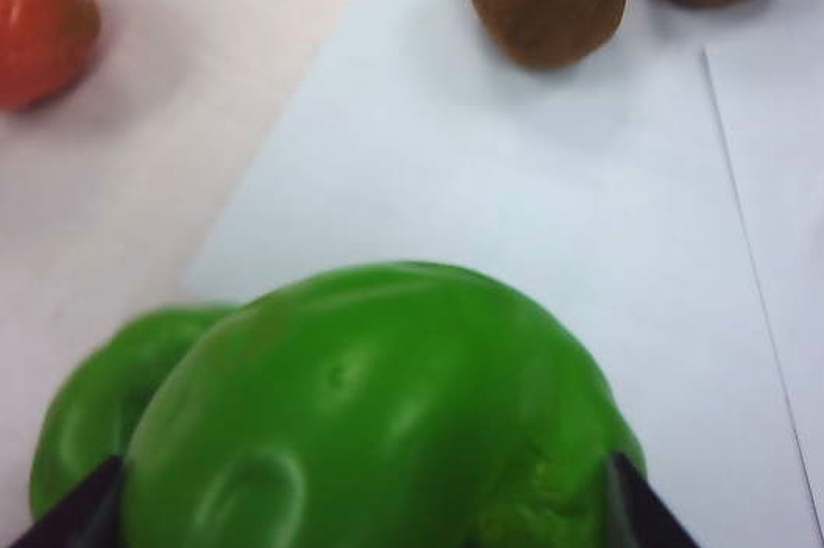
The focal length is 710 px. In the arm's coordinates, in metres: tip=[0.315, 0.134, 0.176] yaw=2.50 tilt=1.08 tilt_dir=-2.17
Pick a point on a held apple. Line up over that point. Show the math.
Held apple: pixel (377, 425)
Where the gripper would land: (366, 466)
Offset right in the image: about 0.004 m
Offset up in the image: about 0.002 m
Image right, in the arm's axes = (cos(yaw), sin(yaw)) = (cos(2.50), sin(2.50)) = (-0.801, 0.598)
Image up, in the arm's axes = (-sin(yaw), cos(yaw)) = (-0.598, -0.801)
Move = offset right * image right + offset up * image up = 0.004 * (-0.801, 0.598) + 0.002 * (-0.598, -0.801) = (-0.004, 0.001) m
Target = tip + move = (0.315, 0.134) + (-0.004, 0.001) = (0.311, 0.135) m
Distance to move = sqrt((-0.004)^2 + 0.001^2) = 0.004 m
Lined up to begin with (within 0.02 m)? 0.004 < 0.02, so yes
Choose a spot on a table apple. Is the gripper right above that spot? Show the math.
Table apple: pixel (97, 403)
Where the gripper would land: (366, 466)
Offset right in the image: about -0.083 m
Offset up in the image: about 0.026 m
Image right, in the arm's axes = (cos(yaw), sin(yaw)) = (cos(2.50), sin(2.50)) = (-0.801, 0.598)
Image up, in the arm's axes = (-sin(yaw), cos(yaw)) = (-0.598, -0.801)
Move = offset right * image right + offset up * image up = -0.083 * (-0.801, 0.598) + 0.026 * (-0.598, -0.801) = (0.051, -0.070) m
Target = tip + move = (0.315, 0.134) + (0.051, -0.070) = (0.366, 0.064) m
Distance to move = sqrt(0.051^2 + (-0.070)^2) = 0.087 m
Lined up (within 0.02 m)? 0.087 >= 0.02, so no
